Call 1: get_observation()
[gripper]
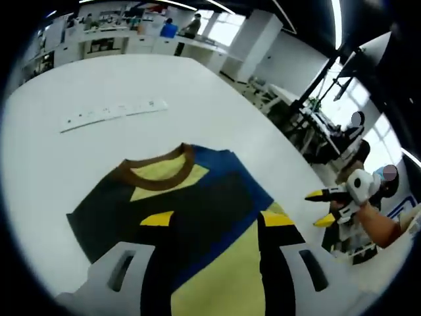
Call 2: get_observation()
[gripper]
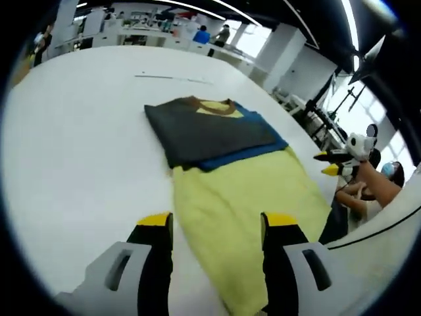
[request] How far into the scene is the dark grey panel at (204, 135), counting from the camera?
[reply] 10.0 in.
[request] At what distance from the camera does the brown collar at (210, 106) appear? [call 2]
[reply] 13.2 in.
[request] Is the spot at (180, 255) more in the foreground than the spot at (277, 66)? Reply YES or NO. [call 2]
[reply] YES.
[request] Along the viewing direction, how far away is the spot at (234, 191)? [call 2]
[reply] 8.1 in.
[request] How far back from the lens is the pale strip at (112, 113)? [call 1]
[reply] 9.7 in.
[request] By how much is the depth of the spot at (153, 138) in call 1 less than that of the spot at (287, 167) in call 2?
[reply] 2.1 in.
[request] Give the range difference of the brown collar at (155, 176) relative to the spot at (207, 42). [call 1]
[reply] -118.7 in.
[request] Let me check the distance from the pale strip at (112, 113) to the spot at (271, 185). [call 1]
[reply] 16.6 in.
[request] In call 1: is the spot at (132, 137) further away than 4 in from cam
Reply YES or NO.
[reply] YES.
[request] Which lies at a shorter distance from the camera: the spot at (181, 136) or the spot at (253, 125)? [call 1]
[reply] The spot at (181, 136).
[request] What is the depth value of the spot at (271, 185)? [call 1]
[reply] 12.7 in.
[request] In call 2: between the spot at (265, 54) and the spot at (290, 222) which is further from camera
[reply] The spot at (265, 54).
